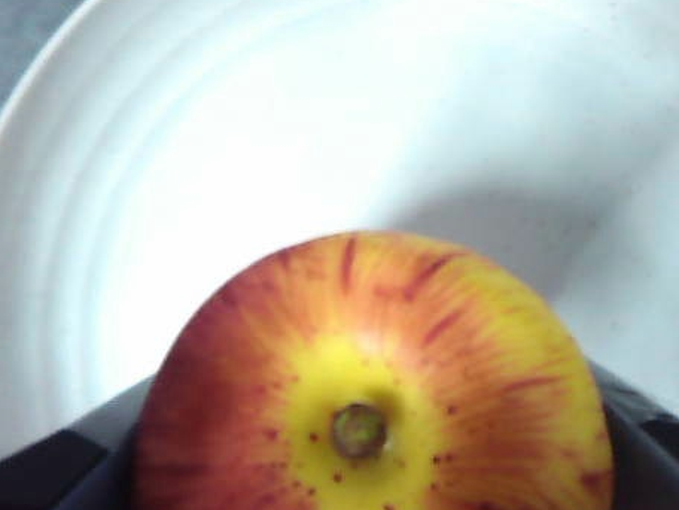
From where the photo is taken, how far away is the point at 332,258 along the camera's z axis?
0.311 feet

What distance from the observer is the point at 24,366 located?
164mm

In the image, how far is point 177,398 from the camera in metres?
0.09

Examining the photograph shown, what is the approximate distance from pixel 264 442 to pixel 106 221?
9.6cm

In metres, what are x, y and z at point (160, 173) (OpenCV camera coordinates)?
(-0.042, -0.019, 0.161)

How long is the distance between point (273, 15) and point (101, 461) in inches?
3.90

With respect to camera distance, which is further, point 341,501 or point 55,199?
point 55,199

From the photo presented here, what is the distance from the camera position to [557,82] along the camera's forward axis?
140 mm

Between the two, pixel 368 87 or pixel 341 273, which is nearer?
pixel 341 273

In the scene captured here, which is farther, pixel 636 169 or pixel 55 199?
pixel 55 199

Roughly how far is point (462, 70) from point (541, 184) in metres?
0.03

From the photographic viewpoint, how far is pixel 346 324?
8.9cm

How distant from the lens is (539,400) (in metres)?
0.09

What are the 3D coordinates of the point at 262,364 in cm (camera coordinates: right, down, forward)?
(-1.0, 1.4, 8.8)

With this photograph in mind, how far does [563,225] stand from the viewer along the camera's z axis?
14.6 centimetres

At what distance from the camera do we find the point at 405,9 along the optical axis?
0.14 metres

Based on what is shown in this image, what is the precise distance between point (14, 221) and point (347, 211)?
75mm
